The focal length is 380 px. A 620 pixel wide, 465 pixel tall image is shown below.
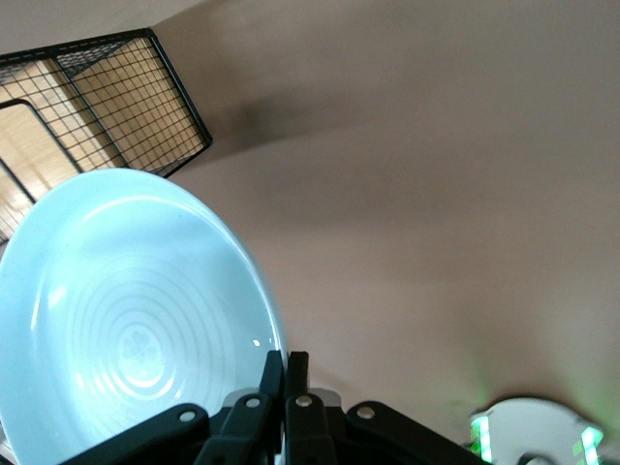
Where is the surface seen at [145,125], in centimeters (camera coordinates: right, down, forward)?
(-20.6, -13.4, 46.1)

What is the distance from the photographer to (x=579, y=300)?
479mm

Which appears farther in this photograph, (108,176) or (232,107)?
(232,107)

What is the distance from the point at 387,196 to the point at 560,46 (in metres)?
0.229

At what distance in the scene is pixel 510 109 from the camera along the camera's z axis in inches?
14.93

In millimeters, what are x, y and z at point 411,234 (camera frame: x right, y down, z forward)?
(133, 1, 504)

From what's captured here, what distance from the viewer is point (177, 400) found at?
0.580 feet

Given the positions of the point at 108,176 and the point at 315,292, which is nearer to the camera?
the point at 108,176

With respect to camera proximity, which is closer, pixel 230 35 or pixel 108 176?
pixel 108 176

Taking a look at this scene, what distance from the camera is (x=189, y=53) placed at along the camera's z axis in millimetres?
456

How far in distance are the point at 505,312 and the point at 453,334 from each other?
3.49 inches

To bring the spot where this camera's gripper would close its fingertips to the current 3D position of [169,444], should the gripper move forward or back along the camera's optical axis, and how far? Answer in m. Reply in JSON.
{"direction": "back", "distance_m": 0.065}

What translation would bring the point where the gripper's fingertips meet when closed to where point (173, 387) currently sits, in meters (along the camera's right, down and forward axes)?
(-0.055, 0.014, 0.014)

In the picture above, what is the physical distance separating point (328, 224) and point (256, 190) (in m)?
0.116

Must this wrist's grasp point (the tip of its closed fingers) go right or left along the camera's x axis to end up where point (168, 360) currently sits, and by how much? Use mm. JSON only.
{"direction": "left", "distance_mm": 58}

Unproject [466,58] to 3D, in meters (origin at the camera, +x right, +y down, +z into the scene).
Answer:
(0.152, -0.173, 0.366)

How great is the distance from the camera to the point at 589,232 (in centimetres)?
42.5

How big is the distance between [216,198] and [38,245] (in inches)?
15.55

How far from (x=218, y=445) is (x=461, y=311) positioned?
1.727ft

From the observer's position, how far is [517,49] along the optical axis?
34.9 centimetres

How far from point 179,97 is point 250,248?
0.250m

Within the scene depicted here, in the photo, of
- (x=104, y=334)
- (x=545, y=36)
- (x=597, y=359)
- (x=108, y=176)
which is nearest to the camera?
(x=108, y=176)

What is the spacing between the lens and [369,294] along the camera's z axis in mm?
592

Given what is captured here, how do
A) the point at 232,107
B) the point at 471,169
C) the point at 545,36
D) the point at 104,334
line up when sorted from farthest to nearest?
the point at 232,107 → the point at 471,169 → the point at 545,36 → the point at 104,334

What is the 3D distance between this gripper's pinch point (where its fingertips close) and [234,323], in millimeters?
31

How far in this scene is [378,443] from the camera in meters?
0.099

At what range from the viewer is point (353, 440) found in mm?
107
